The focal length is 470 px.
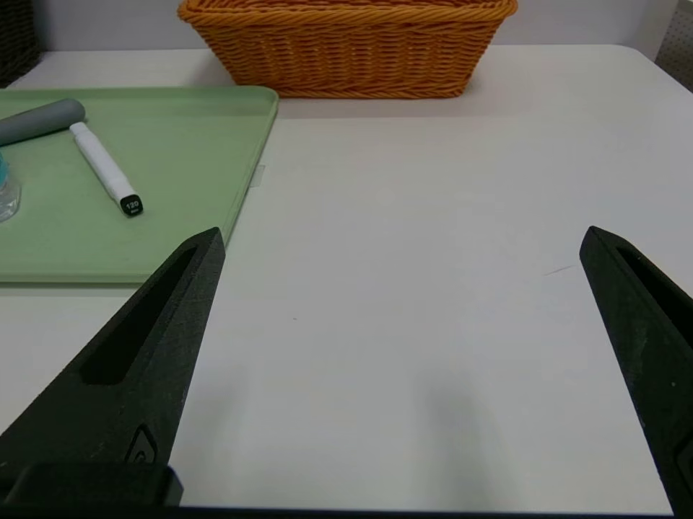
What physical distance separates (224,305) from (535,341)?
6.36 inches

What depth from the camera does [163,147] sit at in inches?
15.41

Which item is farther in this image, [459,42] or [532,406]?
[459,42]

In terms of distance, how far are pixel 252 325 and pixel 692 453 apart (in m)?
0.200

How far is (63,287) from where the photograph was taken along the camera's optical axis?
0.889 feet

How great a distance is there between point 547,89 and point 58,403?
19.64 inches

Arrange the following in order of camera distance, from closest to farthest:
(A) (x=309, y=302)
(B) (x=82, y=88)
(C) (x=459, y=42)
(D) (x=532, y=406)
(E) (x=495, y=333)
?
1. (D) (x=532, y=406)
2. (E) (x=495, y=333)
3. (A) (x=309, y=302)
4. (C) (x=459, y=42)
5. (B) (x=82, y=88)

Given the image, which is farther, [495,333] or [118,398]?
[495,333]

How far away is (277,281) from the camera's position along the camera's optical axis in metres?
0.266

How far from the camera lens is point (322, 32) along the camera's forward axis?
1.290ft

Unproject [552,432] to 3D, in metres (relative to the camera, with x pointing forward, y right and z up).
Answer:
(0.190, 0.085, -0.072)

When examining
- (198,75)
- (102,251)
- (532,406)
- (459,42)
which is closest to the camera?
(532,406)

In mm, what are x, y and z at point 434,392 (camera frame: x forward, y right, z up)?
(208, 40, -60)

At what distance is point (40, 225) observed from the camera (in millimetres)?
315

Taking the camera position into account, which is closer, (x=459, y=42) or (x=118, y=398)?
(x=118, y=398)

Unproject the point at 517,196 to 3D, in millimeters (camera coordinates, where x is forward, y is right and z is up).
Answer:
(320, 118, 44)

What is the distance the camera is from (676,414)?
7.6 cm

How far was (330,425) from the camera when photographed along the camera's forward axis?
19.8cm

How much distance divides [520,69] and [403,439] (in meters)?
0.453

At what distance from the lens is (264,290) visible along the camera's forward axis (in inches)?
10.30

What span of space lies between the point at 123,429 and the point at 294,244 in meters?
0.224

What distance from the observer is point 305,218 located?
31.1cm

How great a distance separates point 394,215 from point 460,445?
160 mm
